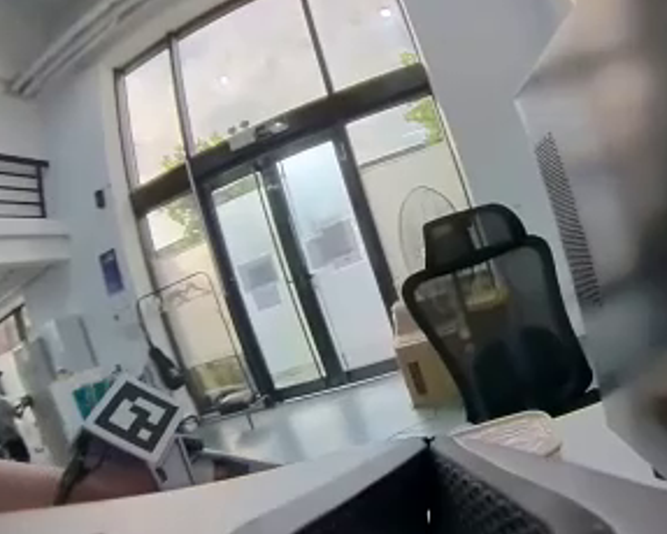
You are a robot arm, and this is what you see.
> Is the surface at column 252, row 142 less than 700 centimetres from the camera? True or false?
true
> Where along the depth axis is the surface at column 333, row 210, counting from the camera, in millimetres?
Maybe 3346 millimetres.
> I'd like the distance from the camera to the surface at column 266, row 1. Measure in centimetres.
I'd say 342.2 centimetres.
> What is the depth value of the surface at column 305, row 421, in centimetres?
The surface at column 305, row 421 sits about 290.7 centimetres away.
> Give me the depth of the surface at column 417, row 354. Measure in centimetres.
231.8 centimetres from the camera.
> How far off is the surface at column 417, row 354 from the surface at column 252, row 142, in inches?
I'd say 101.5 inches.
